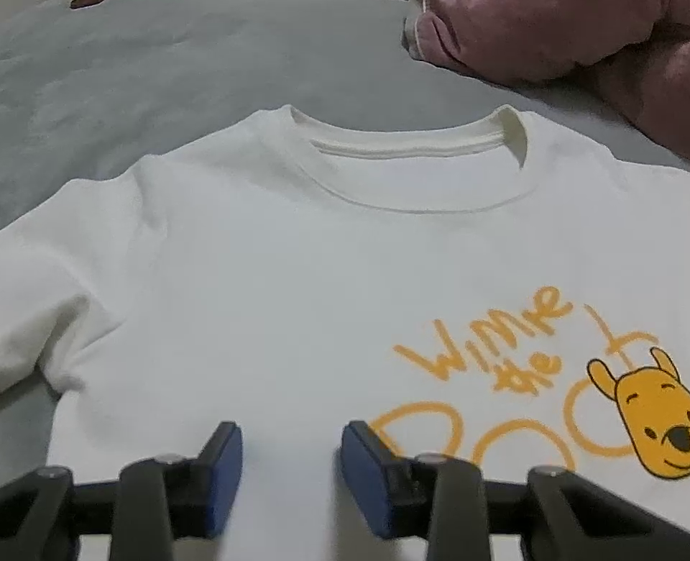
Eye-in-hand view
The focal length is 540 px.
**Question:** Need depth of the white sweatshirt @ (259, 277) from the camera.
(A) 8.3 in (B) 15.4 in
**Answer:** (A)

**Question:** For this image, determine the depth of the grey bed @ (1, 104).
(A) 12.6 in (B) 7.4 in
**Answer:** (A)

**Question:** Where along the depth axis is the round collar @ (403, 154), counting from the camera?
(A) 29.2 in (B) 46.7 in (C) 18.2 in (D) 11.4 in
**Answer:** (D)

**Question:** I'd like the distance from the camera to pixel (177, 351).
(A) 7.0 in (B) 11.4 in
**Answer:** (A)

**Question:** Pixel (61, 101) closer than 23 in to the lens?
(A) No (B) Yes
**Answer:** (B)

